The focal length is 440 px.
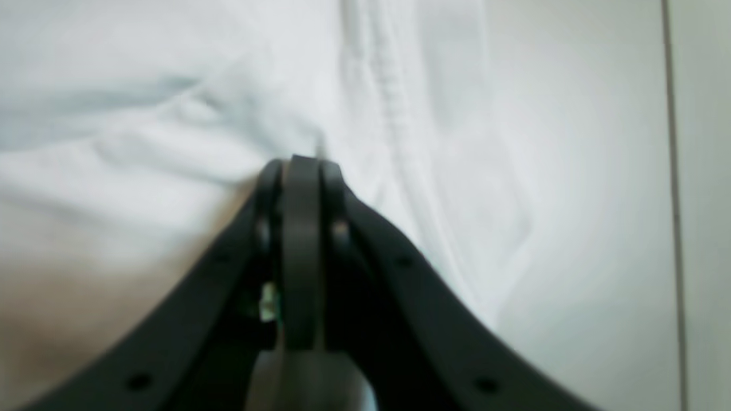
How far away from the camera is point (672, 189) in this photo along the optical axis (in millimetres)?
126

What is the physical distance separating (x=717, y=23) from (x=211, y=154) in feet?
0.447

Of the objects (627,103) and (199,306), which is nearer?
(199,306)

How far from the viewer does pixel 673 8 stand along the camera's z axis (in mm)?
125

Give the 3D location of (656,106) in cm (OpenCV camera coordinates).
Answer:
(7.4, -2.5, 12.4)

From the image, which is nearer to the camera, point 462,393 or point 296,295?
point 462,393

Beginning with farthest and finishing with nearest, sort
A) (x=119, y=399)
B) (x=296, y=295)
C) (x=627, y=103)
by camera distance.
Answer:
1. (x=627, y=103)
2. (x=296, y=295)
3. (x=119, y=399)

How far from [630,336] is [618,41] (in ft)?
0.258

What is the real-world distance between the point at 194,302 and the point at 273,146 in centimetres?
5.9

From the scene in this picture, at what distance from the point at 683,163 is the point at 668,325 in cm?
4.4

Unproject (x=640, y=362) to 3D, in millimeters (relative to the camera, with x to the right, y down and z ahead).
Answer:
(74, 43, 126)

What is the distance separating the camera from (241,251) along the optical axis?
8.1 centimetres

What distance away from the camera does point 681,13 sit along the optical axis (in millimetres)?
125

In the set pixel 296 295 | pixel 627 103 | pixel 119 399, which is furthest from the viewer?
pixel 627 103

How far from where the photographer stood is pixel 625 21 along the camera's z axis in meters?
0.125

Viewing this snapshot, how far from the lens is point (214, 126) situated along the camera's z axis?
11.6cm

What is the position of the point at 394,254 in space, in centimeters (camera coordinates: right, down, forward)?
(0.5, 0.9, 8.4)

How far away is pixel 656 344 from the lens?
0.417 ft

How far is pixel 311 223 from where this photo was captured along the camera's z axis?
0.090 m

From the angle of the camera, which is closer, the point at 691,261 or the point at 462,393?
the point at 462,393

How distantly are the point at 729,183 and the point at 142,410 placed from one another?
148 millimetres

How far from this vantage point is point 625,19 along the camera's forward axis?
125 mm

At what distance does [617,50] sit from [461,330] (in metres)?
0.097
